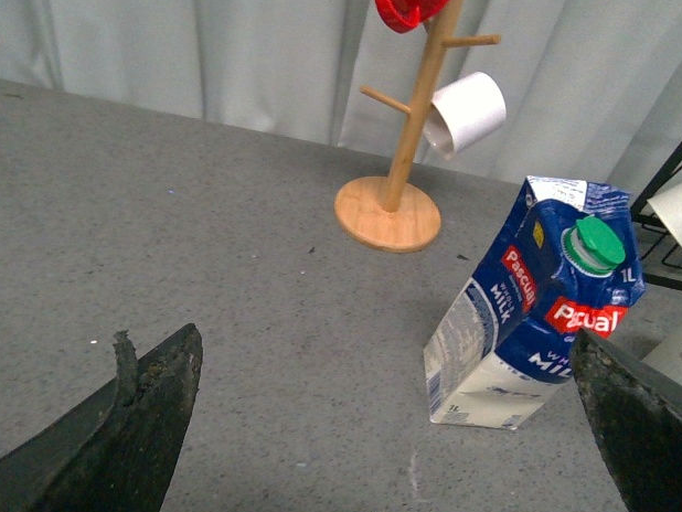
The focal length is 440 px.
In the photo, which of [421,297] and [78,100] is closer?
[421,297]

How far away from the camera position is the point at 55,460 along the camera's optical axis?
0.061 m

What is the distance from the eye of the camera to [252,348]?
0.379 metres

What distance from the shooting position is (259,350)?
1.241 ft

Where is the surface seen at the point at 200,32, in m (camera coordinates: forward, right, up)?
(0.563, -0.180, 0.285)

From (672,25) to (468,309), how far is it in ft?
1.426

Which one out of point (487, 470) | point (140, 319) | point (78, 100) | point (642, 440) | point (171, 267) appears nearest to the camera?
point (642, 440)

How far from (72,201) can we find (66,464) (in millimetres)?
489

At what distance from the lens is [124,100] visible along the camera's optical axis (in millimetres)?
627

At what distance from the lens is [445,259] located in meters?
0.503

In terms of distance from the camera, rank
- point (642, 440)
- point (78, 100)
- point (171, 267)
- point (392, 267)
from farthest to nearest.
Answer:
point (78, 100)
point (392, 267)
point (171, 267)
point (642, 440)

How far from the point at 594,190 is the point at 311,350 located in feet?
0.816

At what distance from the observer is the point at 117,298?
0.393 meters

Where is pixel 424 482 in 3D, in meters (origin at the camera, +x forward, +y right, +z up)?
(0.322, 0.062, -0.168)

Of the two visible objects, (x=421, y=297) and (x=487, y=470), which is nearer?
(x=487, y=470)

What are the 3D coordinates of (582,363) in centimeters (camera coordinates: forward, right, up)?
(9.6, 5.3, -2.4)

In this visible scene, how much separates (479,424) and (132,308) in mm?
312

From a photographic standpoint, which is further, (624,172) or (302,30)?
(624,172)

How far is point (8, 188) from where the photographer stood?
0.469m

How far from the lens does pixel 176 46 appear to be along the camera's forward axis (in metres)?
0.571

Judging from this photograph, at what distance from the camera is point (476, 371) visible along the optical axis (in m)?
0.296

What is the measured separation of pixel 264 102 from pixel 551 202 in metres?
0.465

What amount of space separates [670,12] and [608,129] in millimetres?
139
